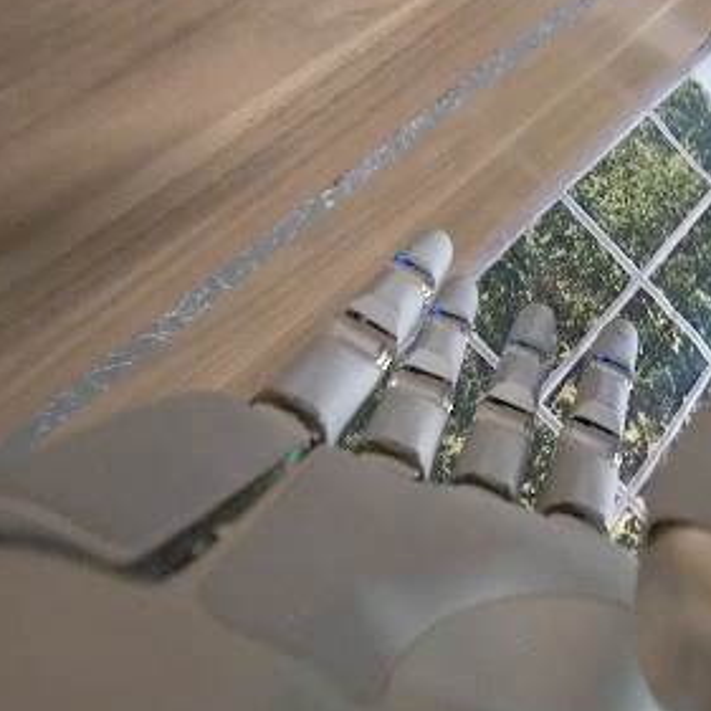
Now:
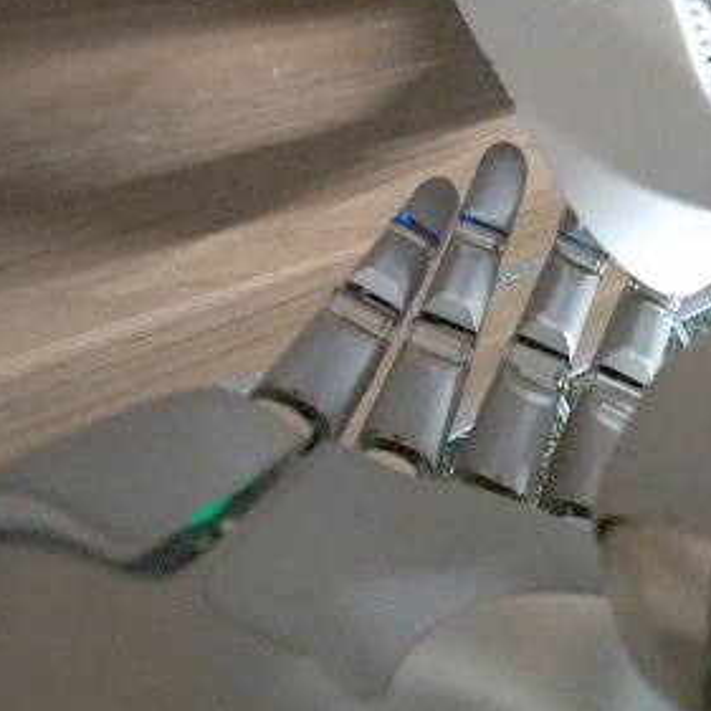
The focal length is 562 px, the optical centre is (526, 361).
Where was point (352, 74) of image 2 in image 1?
out of view
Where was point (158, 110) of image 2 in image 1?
out of view
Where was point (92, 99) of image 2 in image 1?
out of view
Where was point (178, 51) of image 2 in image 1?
out of view
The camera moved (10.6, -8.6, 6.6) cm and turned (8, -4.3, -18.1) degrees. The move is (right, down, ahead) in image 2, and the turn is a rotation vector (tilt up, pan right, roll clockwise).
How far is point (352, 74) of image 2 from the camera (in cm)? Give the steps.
In image 1: out of view, so can't triangulate
Depth by eye ≈ 15.5 cm
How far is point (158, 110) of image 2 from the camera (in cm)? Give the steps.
In image 1: out of view, so can't triangulate
Depth by eye ≈ 13.3 cm
